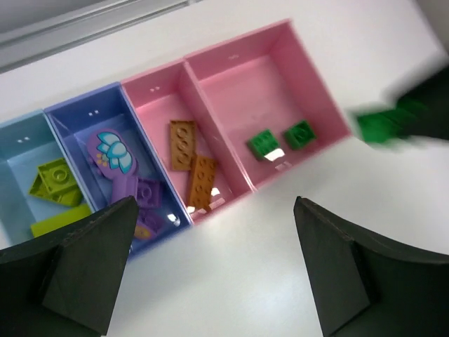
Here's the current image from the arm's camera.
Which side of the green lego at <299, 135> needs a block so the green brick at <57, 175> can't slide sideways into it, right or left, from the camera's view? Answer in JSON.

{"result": "left"}

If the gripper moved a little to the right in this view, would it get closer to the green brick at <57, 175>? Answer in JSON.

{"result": "no"}

